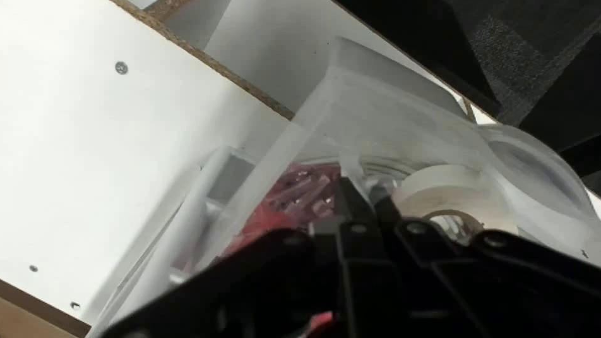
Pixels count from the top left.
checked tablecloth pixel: No checked tablecloth in this image
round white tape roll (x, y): <447, 191>
